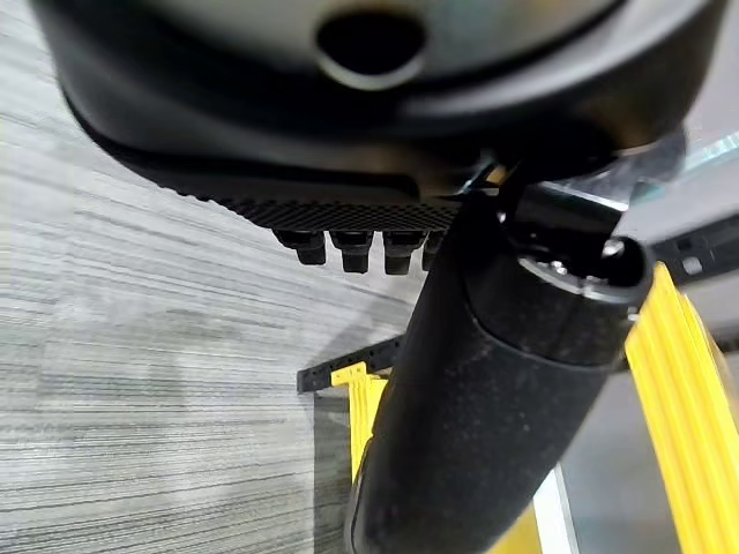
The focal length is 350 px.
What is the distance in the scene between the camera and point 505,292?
0.228 ft

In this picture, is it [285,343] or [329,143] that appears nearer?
[329,143]

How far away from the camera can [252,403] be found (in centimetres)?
62.4

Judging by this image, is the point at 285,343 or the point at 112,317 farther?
the point at 285,343

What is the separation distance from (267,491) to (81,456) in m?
0.271

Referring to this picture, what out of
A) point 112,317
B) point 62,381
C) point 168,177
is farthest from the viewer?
point 112,317

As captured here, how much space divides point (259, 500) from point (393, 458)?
614 mm

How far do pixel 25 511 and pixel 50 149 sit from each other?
20.28 inches

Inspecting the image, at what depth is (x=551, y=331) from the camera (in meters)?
0.069

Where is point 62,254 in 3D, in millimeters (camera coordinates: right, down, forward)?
(-477, -54, 516)

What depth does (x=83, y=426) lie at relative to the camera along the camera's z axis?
472mm

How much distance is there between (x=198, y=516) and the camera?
0.525 meters

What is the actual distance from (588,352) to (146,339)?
640 millimetres

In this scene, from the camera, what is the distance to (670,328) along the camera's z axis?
0.310m

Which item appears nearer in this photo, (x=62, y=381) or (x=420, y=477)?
(x=420, y=477)

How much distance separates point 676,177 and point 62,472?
0.654 metres

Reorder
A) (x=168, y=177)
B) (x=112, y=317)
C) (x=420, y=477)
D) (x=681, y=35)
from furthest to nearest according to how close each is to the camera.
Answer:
(x=112, y=317)
(x=420, y=477)
(x=168, y=177)
(x=681, y=35)

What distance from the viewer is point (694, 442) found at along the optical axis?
11.50 inches

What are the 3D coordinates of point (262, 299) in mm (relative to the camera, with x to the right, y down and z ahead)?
(-246, 17, 700)

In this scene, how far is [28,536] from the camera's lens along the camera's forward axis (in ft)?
1.325

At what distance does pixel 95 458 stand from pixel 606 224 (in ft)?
2.091

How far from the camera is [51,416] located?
0.454 meters

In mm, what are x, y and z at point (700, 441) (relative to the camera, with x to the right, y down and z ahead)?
(262, 125, 290)
